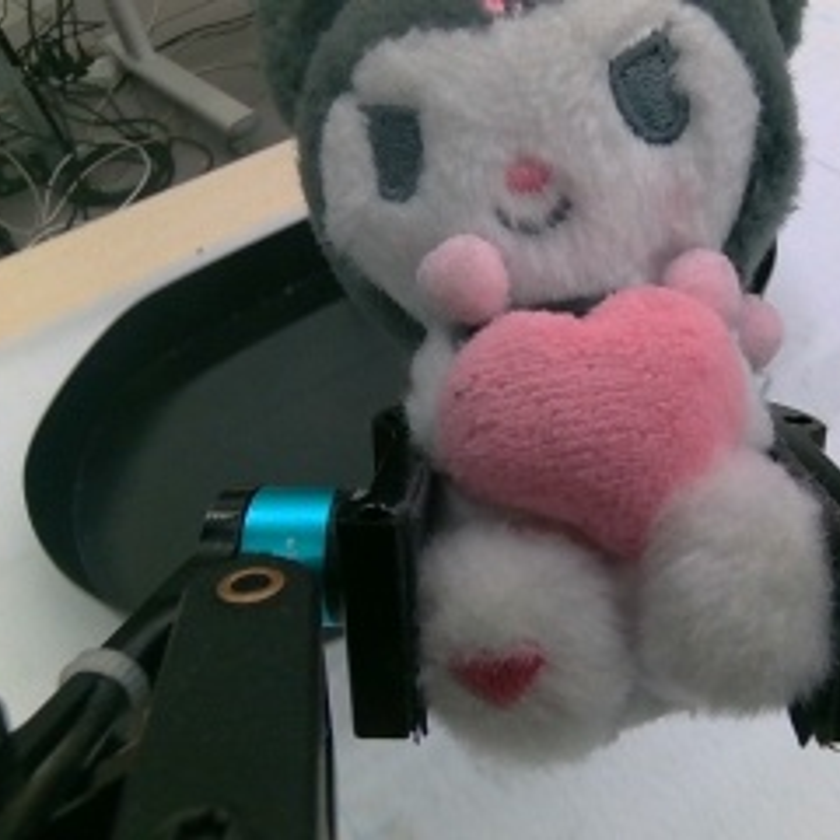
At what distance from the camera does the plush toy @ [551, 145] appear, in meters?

It's about 0.079 meters away.

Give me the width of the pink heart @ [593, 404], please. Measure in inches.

Something like 1.1 inches.

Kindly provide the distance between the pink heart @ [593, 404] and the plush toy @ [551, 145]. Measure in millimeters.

That's roughly 29 millimeters.

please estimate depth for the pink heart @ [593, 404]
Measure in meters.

Its depth is about 0.072 meters.

